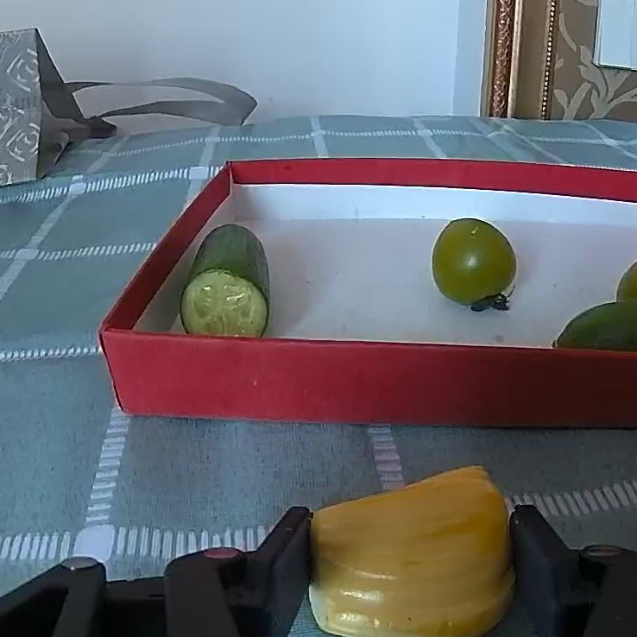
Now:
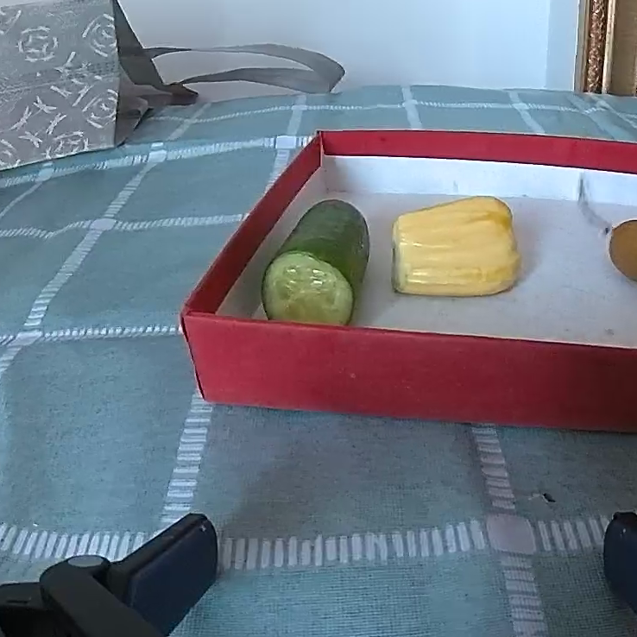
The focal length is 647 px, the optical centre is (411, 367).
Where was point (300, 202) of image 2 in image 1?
[211, 229]
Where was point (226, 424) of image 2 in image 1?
[142, 432]
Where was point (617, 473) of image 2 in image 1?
[506, 464]
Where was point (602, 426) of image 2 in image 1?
[490, 422]
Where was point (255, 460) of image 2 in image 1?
[171, 464]
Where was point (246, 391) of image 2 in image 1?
[161, 402]
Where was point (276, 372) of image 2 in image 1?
[188, 382]
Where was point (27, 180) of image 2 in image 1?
out of view
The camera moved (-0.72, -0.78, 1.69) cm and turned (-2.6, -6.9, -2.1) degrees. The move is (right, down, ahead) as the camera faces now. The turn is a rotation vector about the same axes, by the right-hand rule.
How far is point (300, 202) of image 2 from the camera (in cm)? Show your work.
Same point in image 1: (211, 229)
Lens distortion: too large to triangulate
Estimated depth ~ 29.0 cm
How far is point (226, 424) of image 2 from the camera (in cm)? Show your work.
Same point in image 1: (142, 432)
Lens distortion: too large to triangulate
Estimated depth ~ 19.3 cm
